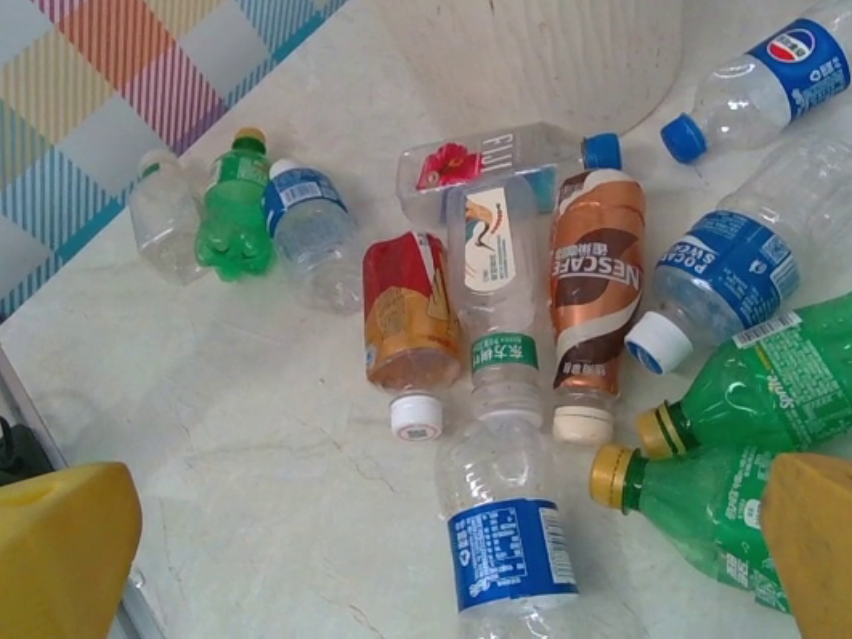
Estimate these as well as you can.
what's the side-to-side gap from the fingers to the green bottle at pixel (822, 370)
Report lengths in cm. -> 17 cm right
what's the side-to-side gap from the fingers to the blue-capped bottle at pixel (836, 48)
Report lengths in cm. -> 25 cm right
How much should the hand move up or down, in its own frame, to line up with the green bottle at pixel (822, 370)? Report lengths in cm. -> 10 cm down
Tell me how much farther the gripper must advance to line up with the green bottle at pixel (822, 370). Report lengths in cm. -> Approximately 16 cm
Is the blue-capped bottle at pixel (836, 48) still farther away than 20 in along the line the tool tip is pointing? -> Nope
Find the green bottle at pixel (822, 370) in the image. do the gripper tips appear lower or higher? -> Lower
